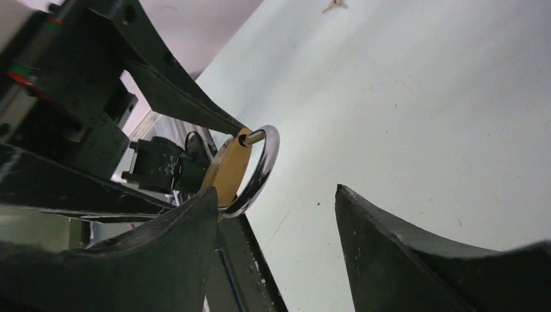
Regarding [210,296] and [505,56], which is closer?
[505,56]

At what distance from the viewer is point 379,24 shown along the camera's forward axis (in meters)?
0.42

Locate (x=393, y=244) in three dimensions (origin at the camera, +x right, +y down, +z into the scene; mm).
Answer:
(31, 23, 74)

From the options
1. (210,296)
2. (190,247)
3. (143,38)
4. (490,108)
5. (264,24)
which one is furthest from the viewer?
(264,24)

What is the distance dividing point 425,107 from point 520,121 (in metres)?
0.09

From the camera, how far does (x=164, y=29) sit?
0.61 meters

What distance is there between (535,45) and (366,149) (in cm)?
20.8

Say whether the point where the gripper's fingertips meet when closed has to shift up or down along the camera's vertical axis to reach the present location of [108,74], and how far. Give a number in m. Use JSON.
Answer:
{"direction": "up", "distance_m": 0.061}

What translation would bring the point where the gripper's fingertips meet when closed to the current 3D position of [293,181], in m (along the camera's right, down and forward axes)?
(0.024, 0.021, 0.282)

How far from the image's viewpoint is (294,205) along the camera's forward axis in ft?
1.37

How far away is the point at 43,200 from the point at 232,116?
0.45 m

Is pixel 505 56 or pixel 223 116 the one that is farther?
pixel 505 56

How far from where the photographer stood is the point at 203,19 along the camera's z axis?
0.63m

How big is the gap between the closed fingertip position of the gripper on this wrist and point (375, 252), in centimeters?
7.0

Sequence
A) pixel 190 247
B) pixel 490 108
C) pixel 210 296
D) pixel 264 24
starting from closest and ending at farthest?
pixel 190 247 → pixel 490 108 → pixel 210 296 → pixel 264 24

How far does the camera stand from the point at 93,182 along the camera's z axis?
129mm

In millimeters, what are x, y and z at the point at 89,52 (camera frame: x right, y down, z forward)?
(-90, -50, 132)

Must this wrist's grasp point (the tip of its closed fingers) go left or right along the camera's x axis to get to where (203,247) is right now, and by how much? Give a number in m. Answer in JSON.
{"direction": "left", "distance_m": 0.030}

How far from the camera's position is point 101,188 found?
0.13 metres

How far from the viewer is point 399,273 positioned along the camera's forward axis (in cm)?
7.1

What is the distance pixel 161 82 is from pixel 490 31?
1.233 ft

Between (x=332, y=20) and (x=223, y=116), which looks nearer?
(x=223, y=116)

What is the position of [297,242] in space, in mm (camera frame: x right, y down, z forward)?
(28, 123, 400)

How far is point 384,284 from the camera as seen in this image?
0.262 feet

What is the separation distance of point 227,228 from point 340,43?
360mm

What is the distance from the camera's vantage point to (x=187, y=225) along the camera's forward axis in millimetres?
96
